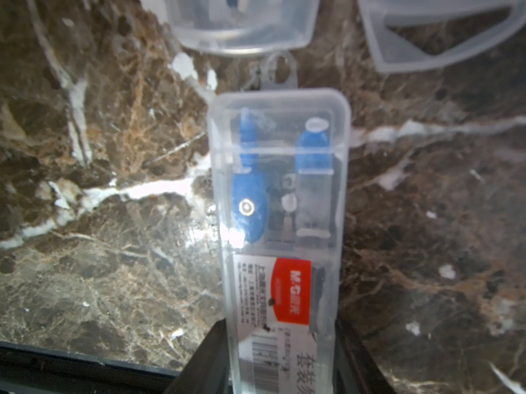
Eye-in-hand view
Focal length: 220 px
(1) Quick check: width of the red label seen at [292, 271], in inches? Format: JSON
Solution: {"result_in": 0.5}
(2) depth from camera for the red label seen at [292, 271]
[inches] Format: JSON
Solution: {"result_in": 2.8}
